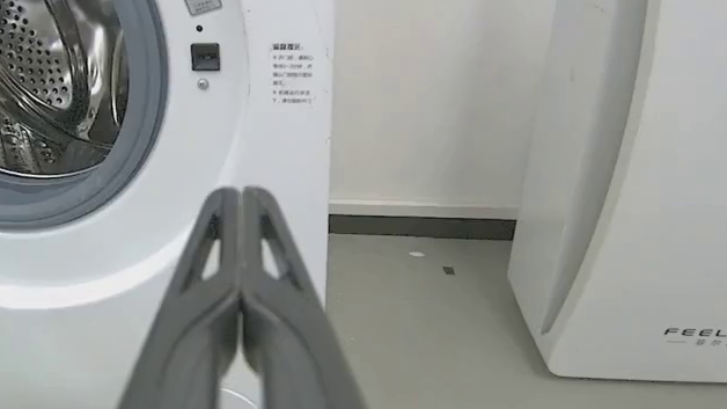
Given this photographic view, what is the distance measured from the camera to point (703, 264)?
2.323 feet

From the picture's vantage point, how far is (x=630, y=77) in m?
0.630

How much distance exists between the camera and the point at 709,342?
77.9 centimetres

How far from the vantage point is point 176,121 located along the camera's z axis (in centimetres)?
44.4

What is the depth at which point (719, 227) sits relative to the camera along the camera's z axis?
68.0 centimetres

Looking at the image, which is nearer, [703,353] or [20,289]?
[20,289]

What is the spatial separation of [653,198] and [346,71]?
46.1 cm

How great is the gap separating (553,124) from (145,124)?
1.718ft

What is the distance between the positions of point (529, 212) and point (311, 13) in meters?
0.560

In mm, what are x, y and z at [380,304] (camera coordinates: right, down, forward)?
(23, 155, 934)

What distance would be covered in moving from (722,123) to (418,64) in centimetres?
42.9

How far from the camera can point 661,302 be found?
742mm

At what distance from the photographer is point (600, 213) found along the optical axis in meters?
0.717

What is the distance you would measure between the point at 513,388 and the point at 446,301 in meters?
0.178

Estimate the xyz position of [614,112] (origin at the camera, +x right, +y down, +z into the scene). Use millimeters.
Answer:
(255, -97, 657)

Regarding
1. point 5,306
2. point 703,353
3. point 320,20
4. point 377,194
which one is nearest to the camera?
point 320,20

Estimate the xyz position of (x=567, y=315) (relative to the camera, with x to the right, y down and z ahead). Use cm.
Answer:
(24.1, 13.3, 76.8)

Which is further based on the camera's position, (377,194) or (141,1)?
(377,194)

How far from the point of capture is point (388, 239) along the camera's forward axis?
1097 millimetres

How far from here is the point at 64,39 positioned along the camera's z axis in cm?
74.9

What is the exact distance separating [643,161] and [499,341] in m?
0.355

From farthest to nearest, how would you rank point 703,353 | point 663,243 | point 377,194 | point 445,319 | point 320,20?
1. point 377,194
2. point 445,319
3. point 703,353
4. point 663,243
5. point 320,20

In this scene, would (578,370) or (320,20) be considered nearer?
(320,20)
